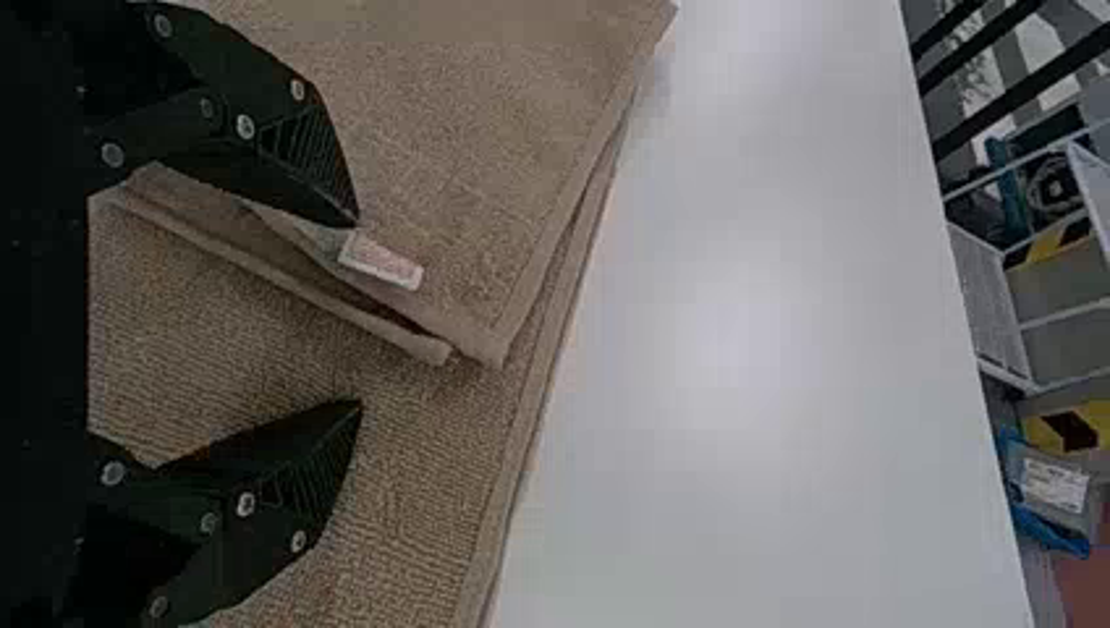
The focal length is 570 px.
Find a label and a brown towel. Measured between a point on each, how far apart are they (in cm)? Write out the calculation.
Label: at (365, 255), depth: about 18.3 cm
Brown towel: at (475, 87), depth: about 26.0 cm
Gap in the image plane: about 8.8 cm
Depth gap = 26.0 - 18.3 = 7.7 cm
Distance = sqrt(gap in the image plane^2 + depth gap^2) = sqrt(8.8^2 + 7.7^2) = 11.7 cm
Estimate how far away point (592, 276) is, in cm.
26.4
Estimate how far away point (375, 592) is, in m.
0.177
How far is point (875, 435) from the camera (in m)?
0.299
